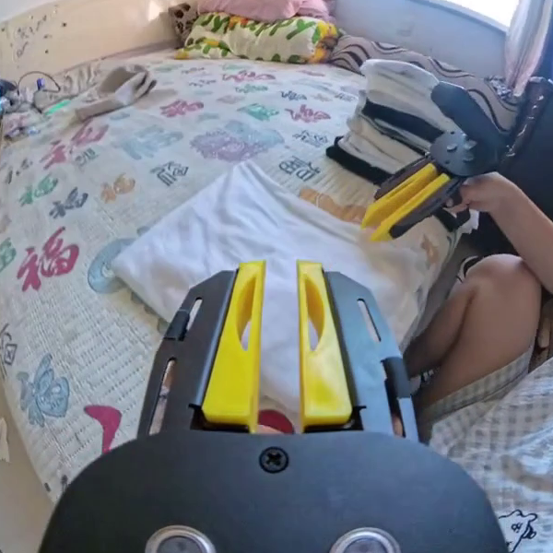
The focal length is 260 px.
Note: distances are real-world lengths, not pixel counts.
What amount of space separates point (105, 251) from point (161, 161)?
0.817ft

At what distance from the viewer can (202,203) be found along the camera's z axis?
426 millimetres

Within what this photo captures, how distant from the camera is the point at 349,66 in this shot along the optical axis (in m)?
1.198

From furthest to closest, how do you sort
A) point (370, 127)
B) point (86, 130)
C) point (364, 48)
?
point (364, 48) > point (86, 130) > point (370, 127)

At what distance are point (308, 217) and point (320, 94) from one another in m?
0.713

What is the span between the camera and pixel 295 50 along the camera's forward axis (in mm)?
1115

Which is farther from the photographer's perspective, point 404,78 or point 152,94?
point 152,94

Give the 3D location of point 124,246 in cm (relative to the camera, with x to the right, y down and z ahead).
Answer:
(-24.4, -4.4, 37.2)

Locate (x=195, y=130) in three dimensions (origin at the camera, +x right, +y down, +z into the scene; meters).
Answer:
(-0.214, -0.378, 0.588)

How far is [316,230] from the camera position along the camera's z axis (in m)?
0.407

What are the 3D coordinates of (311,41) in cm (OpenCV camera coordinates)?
(19.8, -132.6, 107.0)

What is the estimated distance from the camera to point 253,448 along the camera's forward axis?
0.166 ft

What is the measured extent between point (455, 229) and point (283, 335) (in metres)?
0.455

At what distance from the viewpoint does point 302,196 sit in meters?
0.467

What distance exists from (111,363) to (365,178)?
0.566 m

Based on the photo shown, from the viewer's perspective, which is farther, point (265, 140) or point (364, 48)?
point (364, 48)

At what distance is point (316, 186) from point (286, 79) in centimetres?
78.5

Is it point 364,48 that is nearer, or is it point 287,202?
point 287,202

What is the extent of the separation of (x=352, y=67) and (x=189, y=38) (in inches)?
45.70

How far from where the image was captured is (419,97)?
0.374 meters

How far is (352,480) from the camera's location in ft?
0.143

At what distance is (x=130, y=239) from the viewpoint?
0.381 metres

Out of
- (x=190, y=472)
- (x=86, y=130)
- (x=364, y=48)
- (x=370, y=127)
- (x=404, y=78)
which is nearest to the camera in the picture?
(x=190, y=472)
